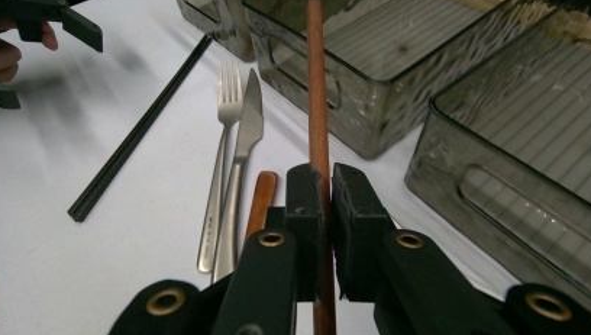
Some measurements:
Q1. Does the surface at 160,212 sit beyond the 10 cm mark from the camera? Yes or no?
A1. Yes.

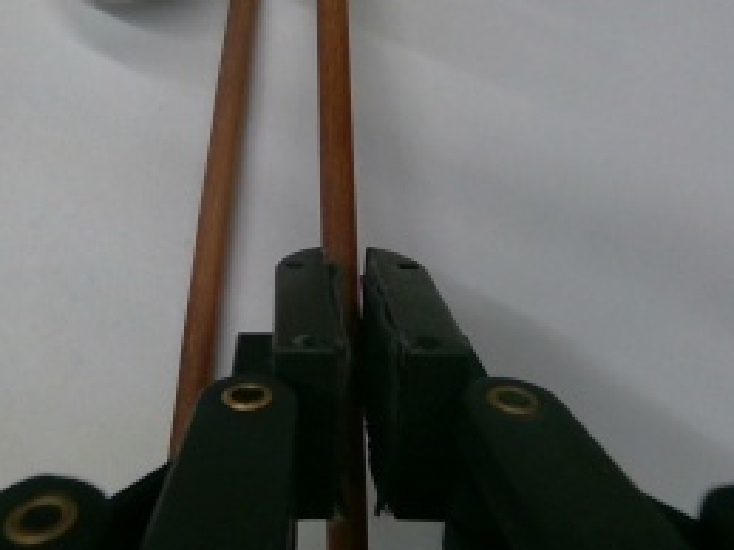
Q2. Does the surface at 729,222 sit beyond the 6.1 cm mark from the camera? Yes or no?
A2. Yes.

